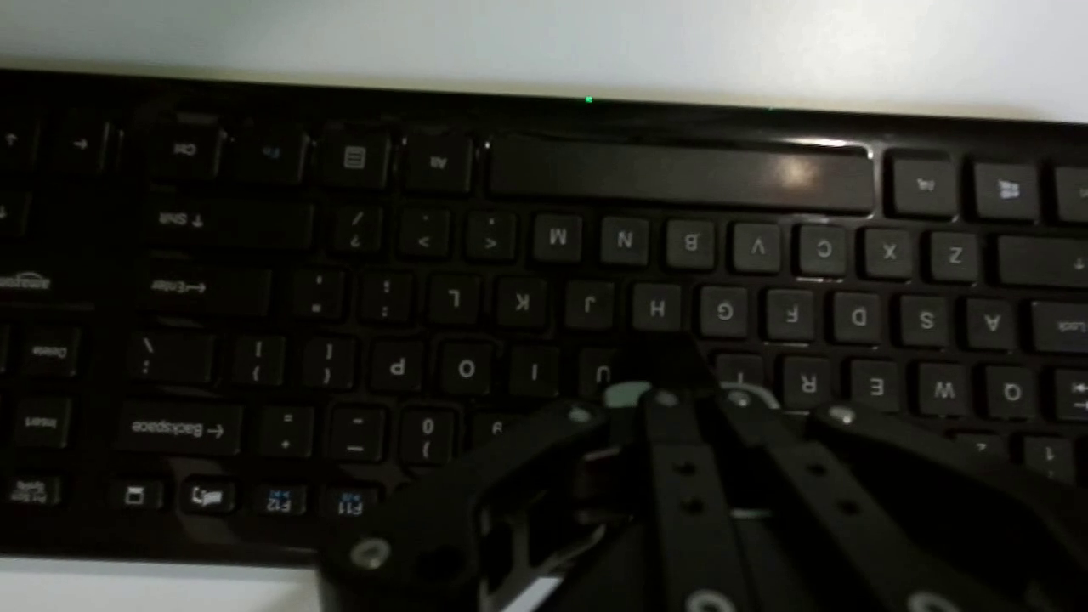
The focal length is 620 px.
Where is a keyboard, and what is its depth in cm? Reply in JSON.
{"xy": [326, 270], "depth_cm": 17.4}
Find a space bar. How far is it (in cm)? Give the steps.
Pixel: (546, 168)
Opposite edges: (491, 165), (873, 185)
Size in pixels = √((873 - 491)² + (185 - 165)²) = 383 px
Real size ≈ 10.9 cm
Distance = focal length × real size / size in pixels = 620 × 10.9 / 383 = 17.6 cm
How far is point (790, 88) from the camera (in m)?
0.199
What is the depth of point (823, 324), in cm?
17.6
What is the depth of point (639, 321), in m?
0.172
